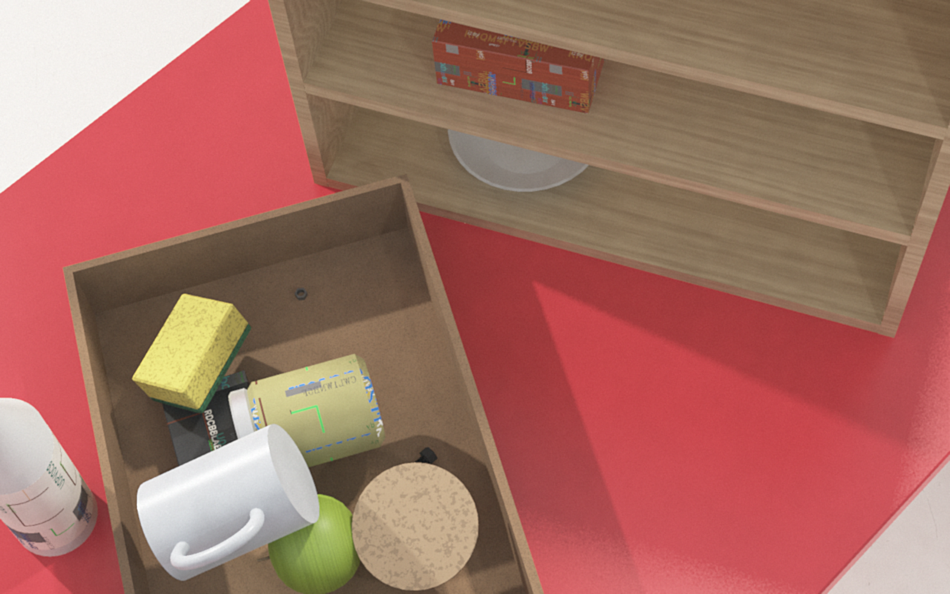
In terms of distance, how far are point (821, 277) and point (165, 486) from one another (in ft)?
1.903

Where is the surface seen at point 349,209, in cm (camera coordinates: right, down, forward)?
(-10.8, -7.6, 140.0)

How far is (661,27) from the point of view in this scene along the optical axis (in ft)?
3.854

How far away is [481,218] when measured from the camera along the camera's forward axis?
1.439 meters

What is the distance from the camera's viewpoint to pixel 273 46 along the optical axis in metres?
1.564

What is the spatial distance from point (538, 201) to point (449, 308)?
170 millimetres

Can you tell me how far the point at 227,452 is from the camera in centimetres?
119.9

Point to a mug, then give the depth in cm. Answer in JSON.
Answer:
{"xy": [227, 503], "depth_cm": 118.0}

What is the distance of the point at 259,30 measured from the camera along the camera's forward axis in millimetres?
1575

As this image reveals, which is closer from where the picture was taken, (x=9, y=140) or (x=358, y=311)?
(x=358, y=311)

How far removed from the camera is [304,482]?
1229 millimetres

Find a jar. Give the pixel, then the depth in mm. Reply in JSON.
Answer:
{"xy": [315, 409], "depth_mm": 1259}

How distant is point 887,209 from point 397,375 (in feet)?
1.394

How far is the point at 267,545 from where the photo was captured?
1.310m

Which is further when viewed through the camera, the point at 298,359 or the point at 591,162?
the point at 298,359

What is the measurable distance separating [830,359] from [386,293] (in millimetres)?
384

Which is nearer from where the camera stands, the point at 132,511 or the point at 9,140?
the point at 132,511

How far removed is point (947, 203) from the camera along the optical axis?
143.7 cm

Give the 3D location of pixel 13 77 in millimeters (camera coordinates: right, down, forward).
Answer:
(-765, -364, 2698)
